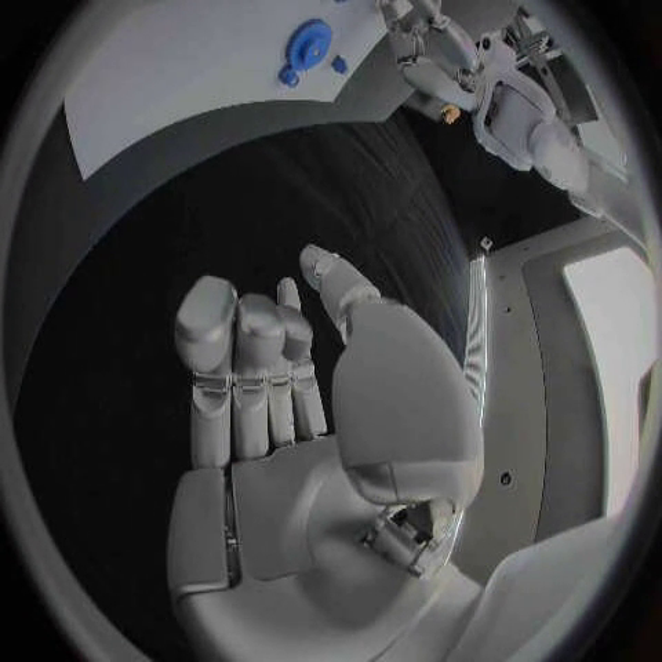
Query: How long would a straight line from the surface at (457,211) to the surface at (306,225) be? Answer in a sentence.
Result: Measured point to point, the surface at (457,211) and the surface at (306,225) are 2.54 m apart.
Query: checking depth order, the surface at (459,342) or the surface at (466,244) nearer the camera? Answer in a sentence.
Result: Of the surface at (459,342) and the surface at (466,244), the lower depth value goes to the surface at (459,342).
Query: depth of the surface at (457,211)
Answer in a sentence.
Result: Seen from the camera, the surface at (457,211) lies at a depth of 2.03 m.
Query: How far back from the lens is the surface at (410,210)? Answer in a sentence.
Result: The z-distance from the camera to the surface at (410,210) is 1.26 m.
